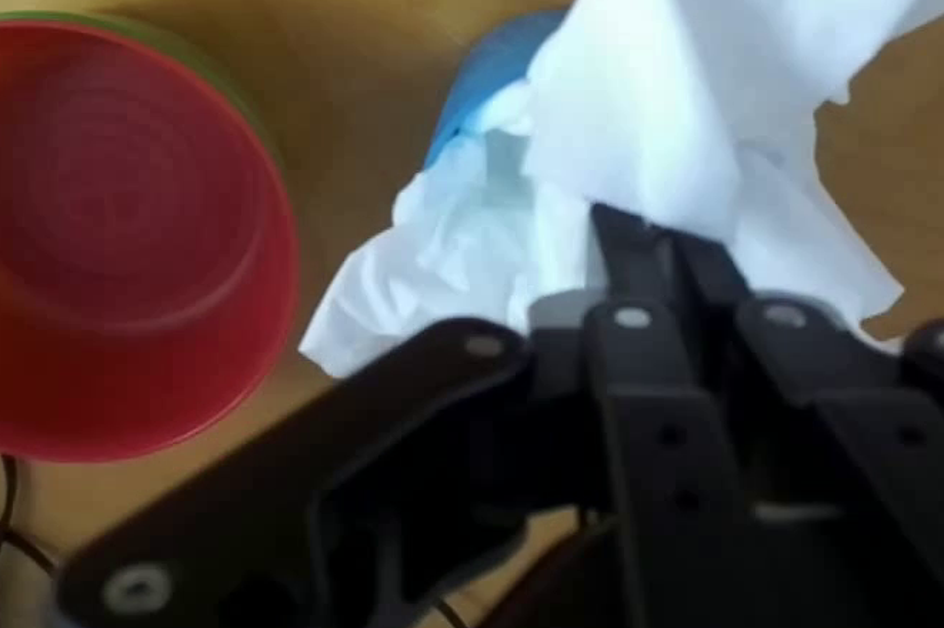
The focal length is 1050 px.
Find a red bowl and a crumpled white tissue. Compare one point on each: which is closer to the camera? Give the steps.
Red bowl: pixel (104, 216), depth ≈ 29.8 cm
Crumpled white tissue: pixel (719, 30), depth ≈ 15.7 cm
Comparison: 15.7 < 29.8
Answer: crumpled white tissue
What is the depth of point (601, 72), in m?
0.161
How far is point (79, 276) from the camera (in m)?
0.304
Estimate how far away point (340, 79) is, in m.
0.295
